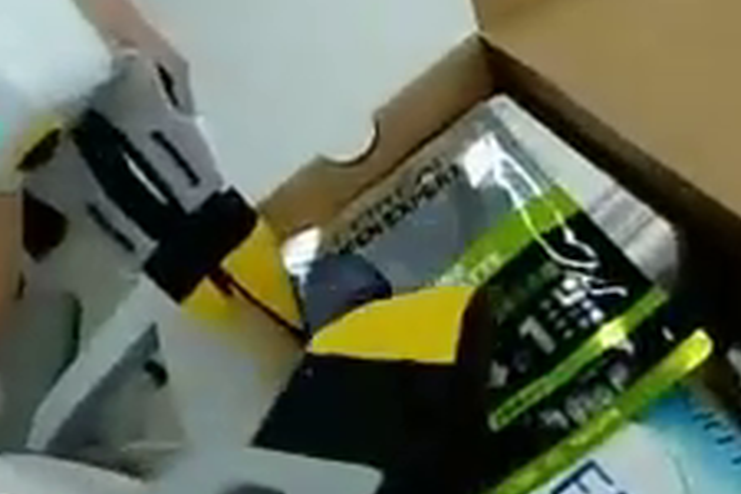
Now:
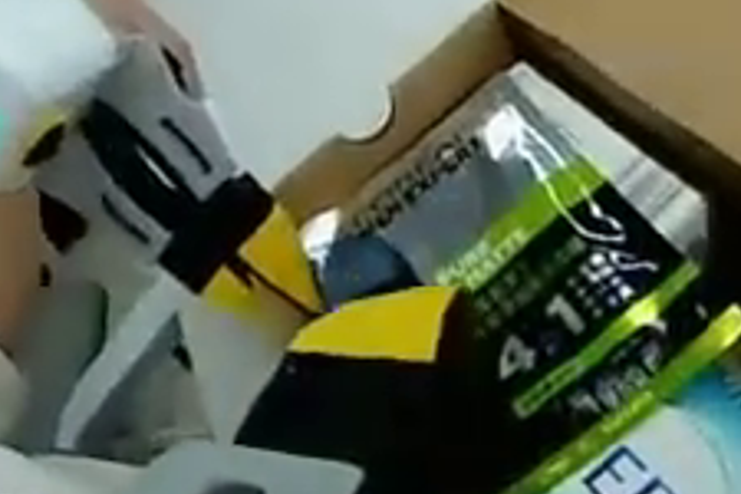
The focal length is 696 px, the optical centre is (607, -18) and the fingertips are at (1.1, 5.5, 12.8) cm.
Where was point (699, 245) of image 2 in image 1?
[668, 273]
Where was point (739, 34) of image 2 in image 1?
[713, 73]
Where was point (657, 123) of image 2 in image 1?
[631, 156]
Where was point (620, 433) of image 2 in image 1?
[588, 447]
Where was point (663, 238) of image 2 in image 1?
[634, 265]
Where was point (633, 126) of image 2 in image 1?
[609, 158]
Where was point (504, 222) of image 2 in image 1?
[480, 246]
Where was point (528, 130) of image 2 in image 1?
[506, 159]
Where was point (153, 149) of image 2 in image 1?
[143, 161]
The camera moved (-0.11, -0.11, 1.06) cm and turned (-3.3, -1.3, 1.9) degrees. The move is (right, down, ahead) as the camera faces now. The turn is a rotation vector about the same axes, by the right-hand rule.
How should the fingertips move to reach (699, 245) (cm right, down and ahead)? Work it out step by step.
Match in image 1: (668, 273)
Lens distortion: too large to triangulate
Estimated depth ≈ 21.7 cm
Right of the camera ≈ 3.1 cm
Down from the camera ≈ 8.7 cm
From the fingertips = (right, down, depth) − fingertips = (3.1, 8.7, 21.7) − (1.1, 5.5, 12.8) = (2.0, 3.2, 8.9) cm
Would the fingertips close on that exact spot? no
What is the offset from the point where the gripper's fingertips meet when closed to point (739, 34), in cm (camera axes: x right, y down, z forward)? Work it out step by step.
Match in image 1: (713, 73)
Lens distortion: small
With the camera's turn undone = (713, 73) rotated by (3.3, 1.3, -1.9) degrees = (731, 29)
Parallax in x = 731 − 739 = -8 px, too small to triangulate
Estimated depth ≈ 24.5 cm
Right of the camera = (x − centre x) × depth / focal length = (739 − 607) × 24.5 / 696 = 4.6 cm
Down from the camera = (y − centre y) × depth / focal length = (34 − (-18)) × 24.5 / 696 = 1.8 cm
From the fingertips = (right, down, depth) − fingertips = (4.6, 1.8, 24.5) − (1.1, 5.5, 12.8) = (3.5, -3.7, 11.7) cm
Would the fingertips close on that exact spot? no
